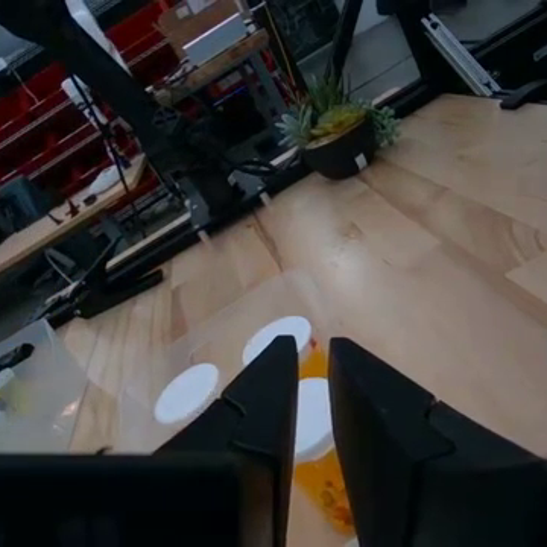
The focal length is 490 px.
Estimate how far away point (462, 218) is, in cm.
42.8
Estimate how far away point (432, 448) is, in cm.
6.1
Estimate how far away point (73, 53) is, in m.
0.59
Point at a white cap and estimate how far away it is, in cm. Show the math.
Pixel: (189, 394)
Edges: (160, 423), (215, 368)
Size in pixels = sqrt((215 - 160)^2 + (423 - 368)^2) = 78 px
Physical size ≈ 4.4 cm
Depth = focal length * physical size / size in pixels = 490 * 4.4 / 78 = 27.6 cm
